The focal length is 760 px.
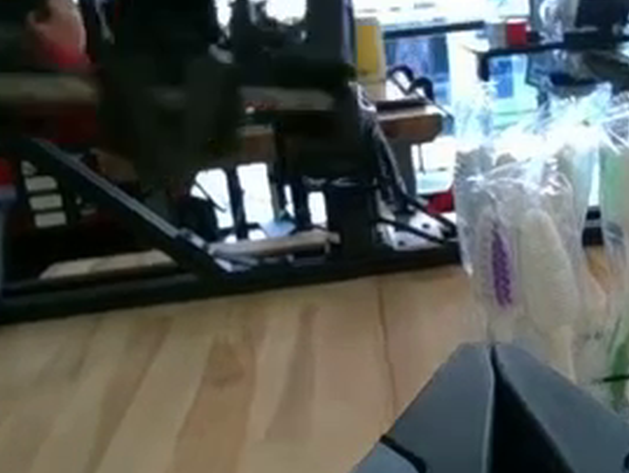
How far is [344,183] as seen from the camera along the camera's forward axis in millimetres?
722

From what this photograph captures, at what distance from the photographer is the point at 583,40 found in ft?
11.566

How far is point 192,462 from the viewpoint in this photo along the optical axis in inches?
18.65

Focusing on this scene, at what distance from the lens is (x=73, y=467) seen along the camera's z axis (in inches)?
19.28

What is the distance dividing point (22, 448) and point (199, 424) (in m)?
0.115

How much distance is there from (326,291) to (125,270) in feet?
0.708

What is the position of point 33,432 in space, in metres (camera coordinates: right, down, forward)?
(-0.188, 0.134, 0.547)

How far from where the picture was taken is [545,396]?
0.269 feet

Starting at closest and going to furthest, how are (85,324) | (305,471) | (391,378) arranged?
(305,471) → (391,378) → (85,324)

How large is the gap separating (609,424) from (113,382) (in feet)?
1.848

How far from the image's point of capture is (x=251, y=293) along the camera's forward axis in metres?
0.737

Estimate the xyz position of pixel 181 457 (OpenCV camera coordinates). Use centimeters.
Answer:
(-7.9, 13.6, 47.9)

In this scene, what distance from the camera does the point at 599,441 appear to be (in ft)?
0.231

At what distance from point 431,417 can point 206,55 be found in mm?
334

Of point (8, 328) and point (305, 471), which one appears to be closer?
point (305, 471)

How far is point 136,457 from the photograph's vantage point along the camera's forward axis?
1.603 feet

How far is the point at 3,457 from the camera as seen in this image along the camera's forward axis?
51.8cm

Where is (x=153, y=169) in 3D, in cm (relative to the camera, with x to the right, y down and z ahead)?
(-7.5, -3.2, 37.9)

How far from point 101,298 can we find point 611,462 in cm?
72.8

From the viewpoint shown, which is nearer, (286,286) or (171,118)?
(171,118)

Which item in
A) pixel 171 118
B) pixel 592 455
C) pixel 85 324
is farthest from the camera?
pixel 85 324

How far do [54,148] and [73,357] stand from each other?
0.654 feet

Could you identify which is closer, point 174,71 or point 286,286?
point 174,71
